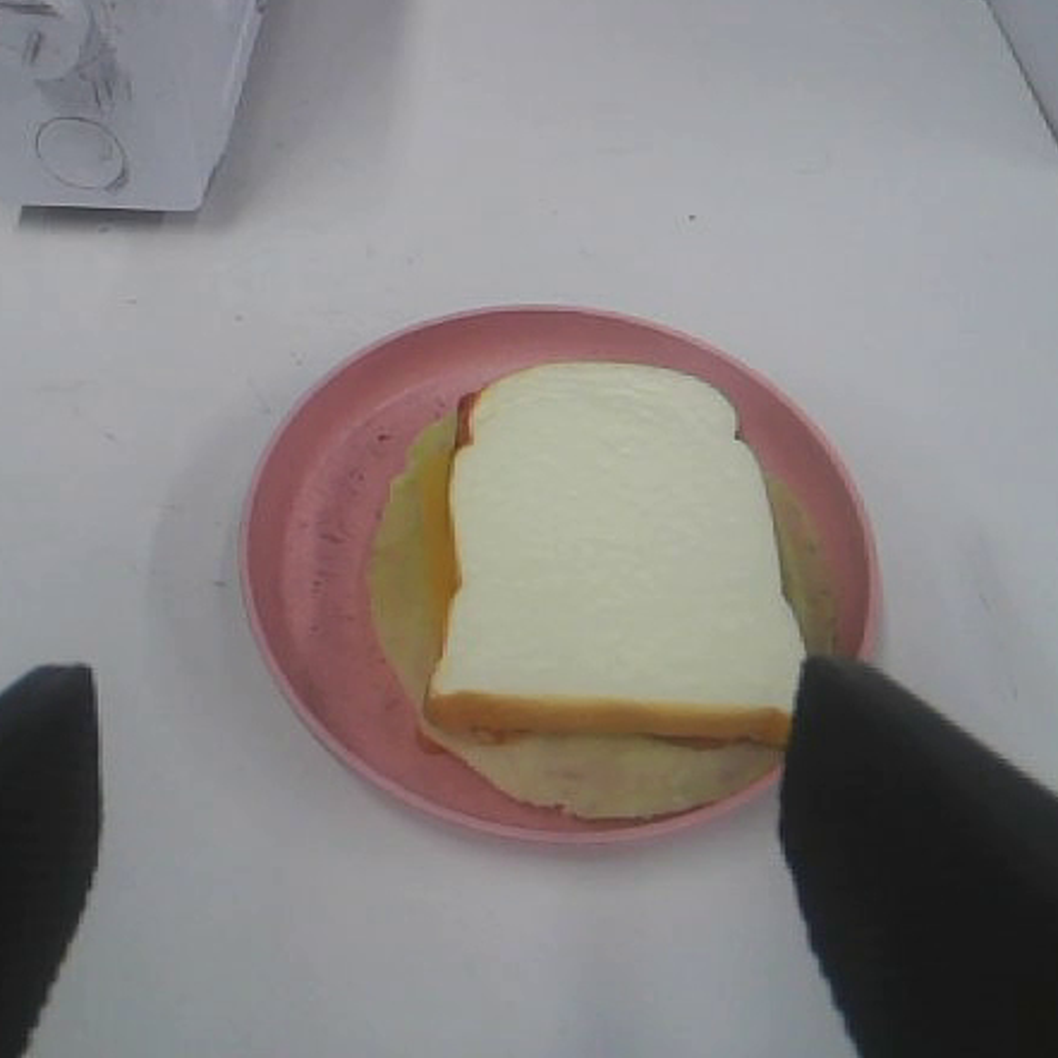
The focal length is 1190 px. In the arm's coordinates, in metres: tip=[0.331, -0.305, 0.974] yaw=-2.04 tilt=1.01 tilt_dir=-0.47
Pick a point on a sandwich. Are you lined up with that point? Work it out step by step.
Sandwich: pixel (611, 542)
Spot straight below the gripper: below the picture
Gap right in the picture ≈ 0.060 m
Gap up in the picture ≈ 0.146 m
Picture right, in the arm's axes = (cos(yaw), sin(yaw)) = (cos(-2.04), sin(-2.04)) = (-0.452, -0.892)
Picture up, in the arm's axes = (-sin(yaw), cos(yaw)) = (0.892, -0.452)
Move = gap right × picture right + gap up × picture up = 0.060 × (-0.452, -0.892) + 0.146 × (0.892, -0.452) = (0.103, -0.120) m
Goal = tip + move = (0.331, -0.305) + (0.103, -0.120) = (0.434, -0.425) m
Length of the move = √(0.103² + (-0.120)²) = 0.158 m
Lined up (within 0.02 m)? 0.158 ≥ 0.02, so no
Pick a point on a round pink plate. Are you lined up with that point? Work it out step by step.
Round pink plate: pixel (312, 558)
Spot straight below the gripper: below the picture
Gap right in the picture ≈ -0.036 m
Gap up in the picture ≈ 0.169 m
Picture right, in the arm's axes = (cos(yaw), sin(yaw)) = (cos(-2.04), sin(-2.04)) = (-0.452, -0.892)
Picture up, in the arm's axes = (-sin(yaw), cos(yaw)) = (0.892, -0.452)
Move = gap right × picture right + gap up × picture up = -0.036 × (-0.452, -0.892) + 0.169 × (0.892, -0.452) = (0.167, -0.044) m
Goal = tip + move = (0.331, -0.305) + (0.167, -0.044) = (0.498, -0.349) m
Length of the move = √(0.167² + (-0.044)²) = 0.173 m
Lined up (within 0.02 m)? 0.173 ≥ 0.02, so no
